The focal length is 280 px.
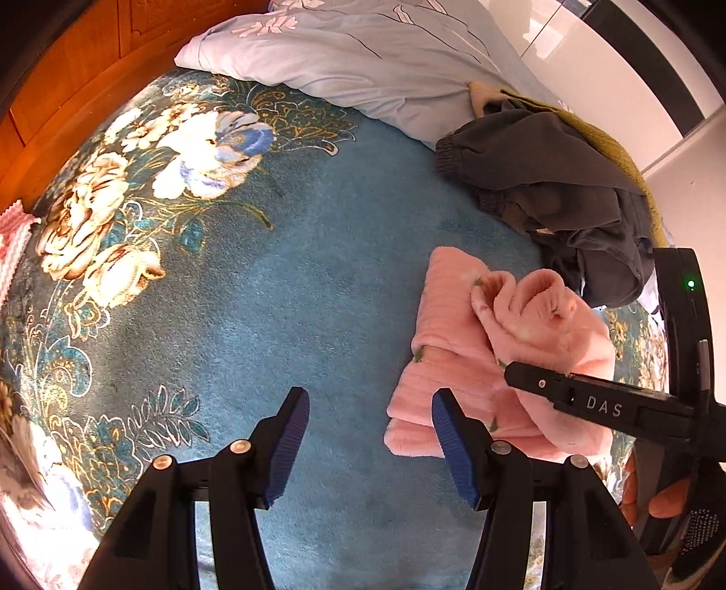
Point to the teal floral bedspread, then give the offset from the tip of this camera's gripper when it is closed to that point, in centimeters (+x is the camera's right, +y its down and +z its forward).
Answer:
(272, 295), offset (-8.6, -5.0, 12.3)

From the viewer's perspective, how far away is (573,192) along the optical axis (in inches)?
11.88

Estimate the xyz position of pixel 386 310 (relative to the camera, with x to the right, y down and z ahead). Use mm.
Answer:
(23, -2, 279)

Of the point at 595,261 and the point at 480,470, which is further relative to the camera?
the point at 595,261

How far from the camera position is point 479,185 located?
0.361 metres

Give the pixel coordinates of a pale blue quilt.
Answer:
[363, 55]

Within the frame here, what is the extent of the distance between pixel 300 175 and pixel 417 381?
0.894 ft

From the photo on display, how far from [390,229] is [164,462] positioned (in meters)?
0.304

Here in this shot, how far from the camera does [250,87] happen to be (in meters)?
0.332

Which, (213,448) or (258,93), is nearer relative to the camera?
(213,448)

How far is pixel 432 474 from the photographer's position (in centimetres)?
23.8

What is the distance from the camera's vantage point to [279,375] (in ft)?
0.769

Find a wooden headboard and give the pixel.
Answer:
(68,82)

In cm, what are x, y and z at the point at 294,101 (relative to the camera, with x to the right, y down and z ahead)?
(-11.2, -33.8, 34.6)

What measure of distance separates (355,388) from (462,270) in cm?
15.6

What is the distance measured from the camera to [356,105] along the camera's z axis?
364 millimetres

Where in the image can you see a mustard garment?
(604, 141)

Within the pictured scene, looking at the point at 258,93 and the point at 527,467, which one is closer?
the point at 527,467

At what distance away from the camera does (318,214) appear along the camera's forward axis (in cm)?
29.5

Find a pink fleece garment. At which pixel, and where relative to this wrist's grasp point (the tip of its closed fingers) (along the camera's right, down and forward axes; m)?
(454, 318), offset (0.082, -0.029, 0.114)

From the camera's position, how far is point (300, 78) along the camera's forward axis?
1.111 ft

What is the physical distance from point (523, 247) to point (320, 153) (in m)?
0.341
